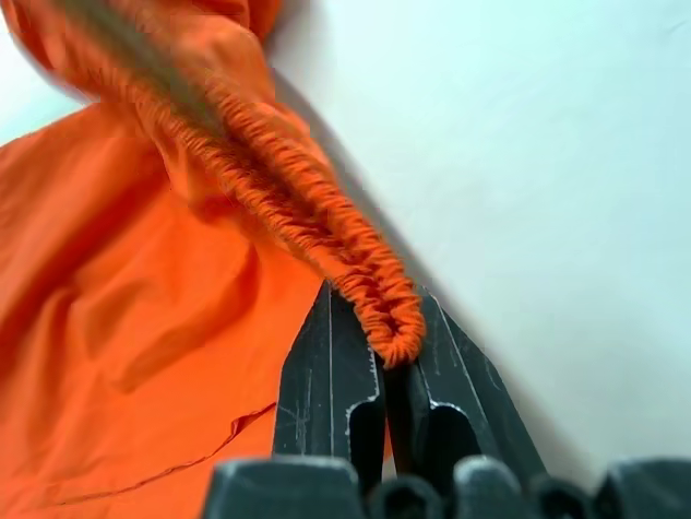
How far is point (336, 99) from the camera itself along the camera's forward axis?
215 millimetres

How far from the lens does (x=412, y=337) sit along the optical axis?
0.07 meters

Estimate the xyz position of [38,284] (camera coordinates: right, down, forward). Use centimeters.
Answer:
(-13.8, 1.1, 19.0)

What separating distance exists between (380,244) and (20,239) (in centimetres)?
21.3

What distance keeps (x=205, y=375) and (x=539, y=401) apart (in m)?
0.12

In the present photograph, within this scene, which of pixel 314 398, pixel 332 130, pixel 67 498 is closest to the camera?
pixel 314 398

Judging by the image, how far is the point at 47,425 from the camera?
169mm

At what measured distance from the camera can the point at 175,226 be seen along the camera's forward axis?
18.4cm

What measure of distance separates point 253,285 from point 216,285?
14 millimetres

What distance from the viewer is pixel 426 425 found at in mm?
61

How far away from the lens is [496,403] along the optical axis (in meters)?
0.06

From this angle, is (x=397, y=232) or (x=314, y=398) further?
(x=397, y=232)

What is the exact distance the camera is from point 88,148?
209mm

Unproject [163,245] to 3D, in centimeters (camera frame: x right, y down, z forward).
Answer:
(-7.7, -0.6, 18.1)

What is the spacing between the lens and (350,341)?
0.221 ft

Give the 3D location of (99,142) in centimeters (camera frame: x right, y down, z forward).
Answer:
(-11.9, -5.7, 20.6)

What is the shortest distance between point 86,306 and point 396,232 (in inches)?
5.33

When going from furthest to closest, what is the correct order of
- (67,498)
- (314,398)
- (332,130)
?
(332,130), (67,498), (314,398)

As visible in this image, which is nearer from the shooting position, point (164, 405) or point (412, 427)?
point (412, 427)

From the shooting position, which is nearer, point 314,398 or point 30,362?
point 314,398

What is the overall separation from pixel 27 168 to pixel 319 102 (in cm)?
15.0

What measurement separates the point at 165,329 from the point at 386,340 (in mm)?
125

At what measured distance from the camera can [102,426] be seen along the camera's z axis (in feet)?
0.53
